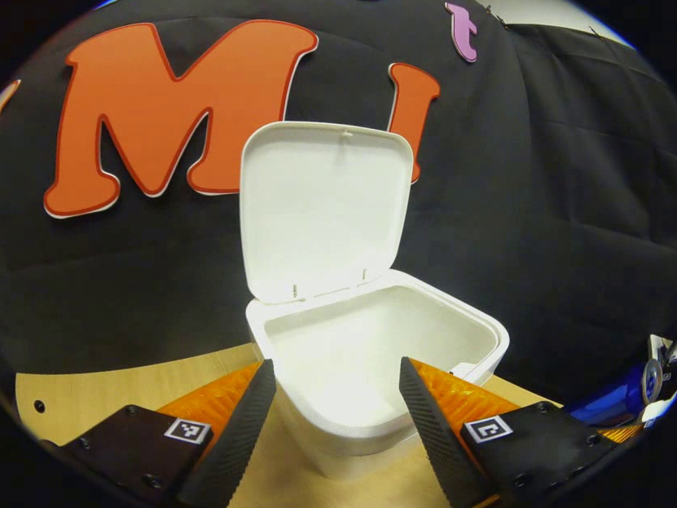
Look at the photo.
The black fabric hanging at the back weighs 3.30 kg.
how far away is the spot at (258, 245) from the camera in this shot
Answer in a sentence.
The range from the camera to the spot at (258, 245) is 242 mm.
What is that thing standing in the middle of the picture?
It is a white plastic bin with its hinged lid open.
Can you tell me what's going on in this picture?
A gripper with orange pads is held in front of an open, empty white bin on a light wooden surface, with colorful letters on a black fabric backdrop behind it.
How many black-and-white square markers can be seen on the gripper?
There are two square markers, one on each side of the gripper.
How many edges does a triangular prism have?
Nine edges
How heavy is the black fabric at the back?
3.30 kg
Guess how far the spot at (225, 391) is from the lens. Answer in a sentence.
The scene depth at the spot at (225, 391) is 98 mm.
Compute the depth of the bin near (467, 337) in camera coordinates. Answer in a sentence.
In this image, the depth of the bin near (467, 337) is roughly 243 mm.
